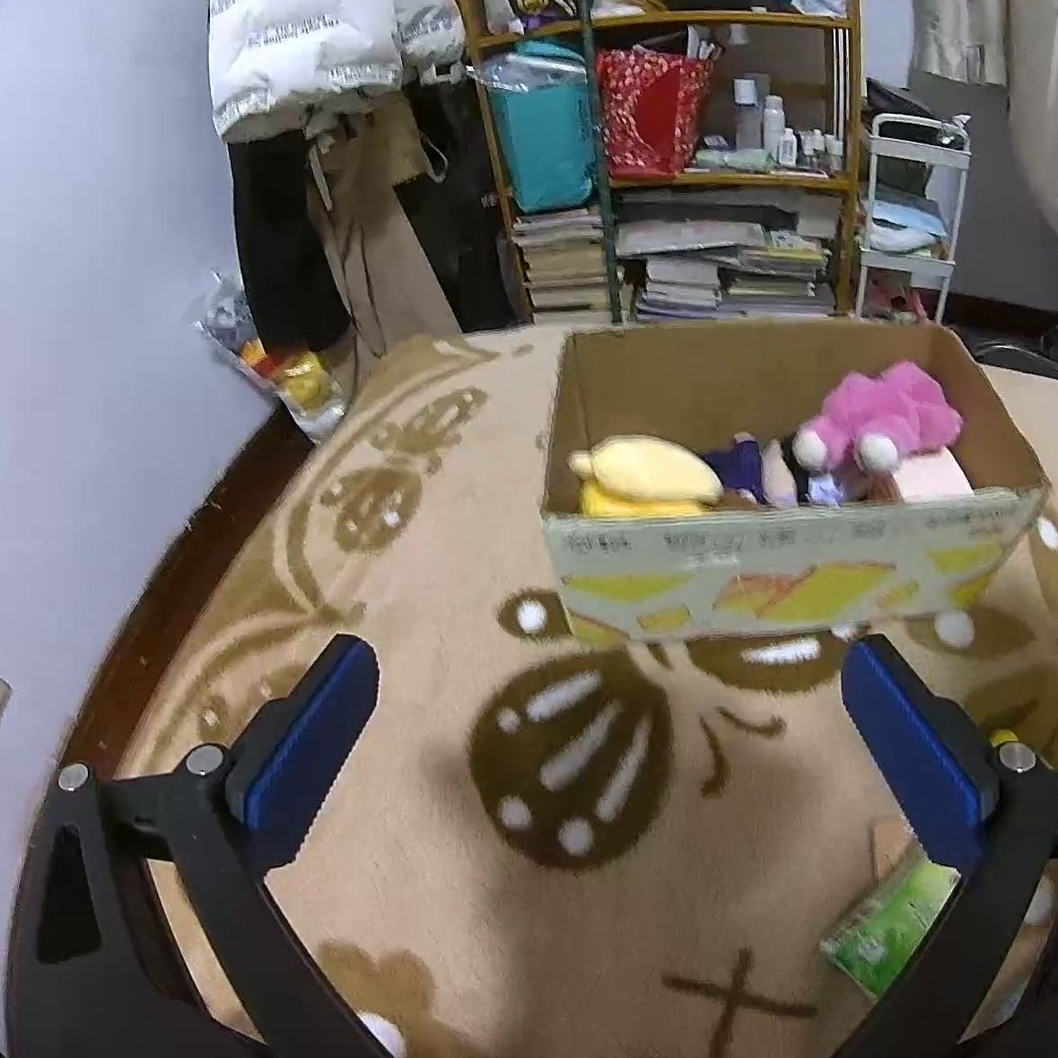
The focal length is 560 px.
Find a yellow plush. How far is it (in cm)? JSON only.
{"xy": [630, 467], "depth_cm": 21.8}
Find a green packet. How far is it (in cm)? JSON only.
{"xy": [914, 880], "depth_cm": 16.6}
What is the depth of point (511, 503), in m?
0.381
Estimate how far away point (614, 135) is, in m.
0.868
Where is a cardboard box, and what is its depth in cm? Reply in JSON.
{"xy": [730, 572], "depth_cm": 24.1}
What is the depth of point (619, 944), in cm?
19.0
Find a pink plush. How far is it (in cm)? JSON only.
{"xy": [899, 415], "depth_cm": 26.9}
